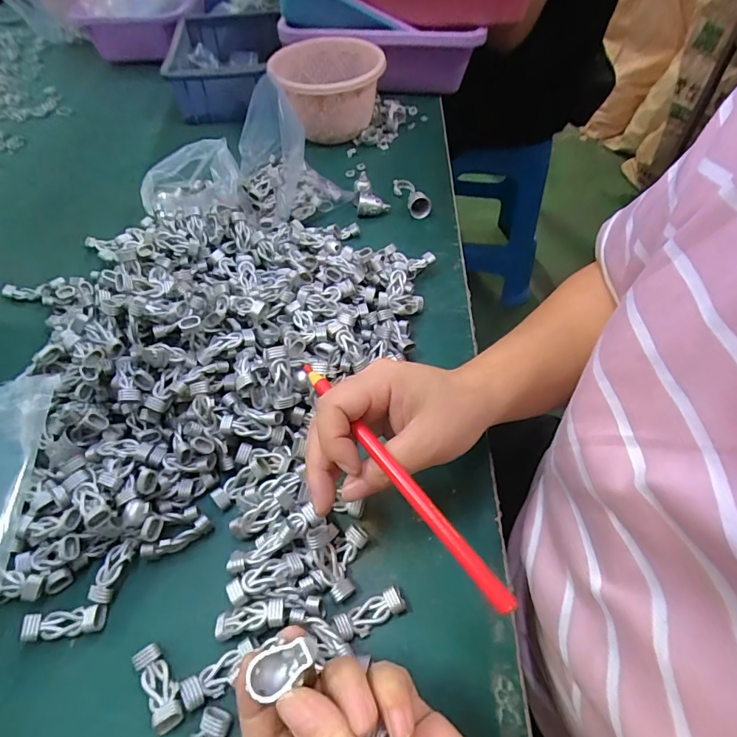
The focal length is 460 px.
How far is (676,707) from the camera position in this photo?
0.585ft

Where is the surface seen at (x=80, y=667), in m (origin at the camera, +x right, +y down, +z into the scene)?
(-0.168, 0.175, 0.269)

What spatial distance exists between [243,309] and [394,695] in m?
0.277

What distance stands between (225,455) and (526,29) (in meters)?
0.853

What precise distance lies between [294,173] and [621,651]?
504mm

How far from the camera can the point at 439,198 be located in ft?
1.766

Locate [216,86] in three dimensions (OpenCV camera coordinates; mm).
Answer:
(-204, -380, 619)

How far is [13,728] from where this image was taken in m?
0.250

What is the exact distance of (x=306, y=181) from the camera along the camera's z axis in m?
0.526

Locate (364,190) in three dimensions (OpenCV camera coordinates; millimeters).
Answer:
(-5, -201, 519)

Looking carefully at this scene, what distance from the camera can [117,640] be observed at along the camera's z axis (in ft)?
0.908

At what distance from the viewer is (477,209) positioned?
1460 mm

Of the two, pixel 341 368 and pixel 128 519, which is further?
pixel 341 368

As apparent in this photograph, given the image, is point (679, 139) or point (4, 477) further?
point (679, 139)

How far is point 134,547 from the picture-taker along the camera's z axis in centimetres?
30.3

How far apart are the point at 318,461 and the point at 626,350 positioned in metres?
0.175

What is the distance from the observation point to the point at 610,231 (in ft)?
1.075

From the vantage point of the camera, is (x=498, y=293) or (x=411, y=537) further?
(x=498, y=293)

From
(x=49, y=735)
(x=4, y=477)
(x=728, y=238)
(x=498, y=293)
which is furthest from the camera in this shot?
(x=498, y=293)

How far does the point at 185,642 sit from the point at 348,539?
0.371 ft

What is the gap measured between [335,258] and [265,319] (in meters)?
0.094

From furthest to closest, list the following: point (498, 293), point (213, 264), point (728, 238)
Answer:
point (498, 293)
point (213, 264)
point (728, 238)

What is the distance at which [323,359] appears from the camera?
364 millimetres
